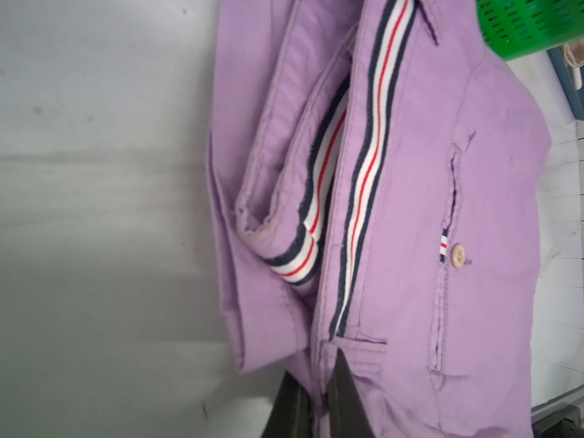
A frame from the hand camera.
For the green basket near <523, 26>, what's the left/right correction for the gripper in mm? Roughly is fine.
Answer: 159 mm right
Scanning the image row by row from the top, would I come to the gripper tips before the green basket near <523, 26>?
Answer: no
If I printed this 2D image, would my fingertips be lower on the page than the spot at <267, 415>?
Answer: no
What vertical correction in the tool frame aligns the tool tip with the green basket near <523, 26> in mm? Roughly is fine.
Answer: 125 mm up
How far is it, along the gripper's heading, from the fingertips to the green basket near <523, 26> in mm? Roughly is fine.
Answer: 156 mm
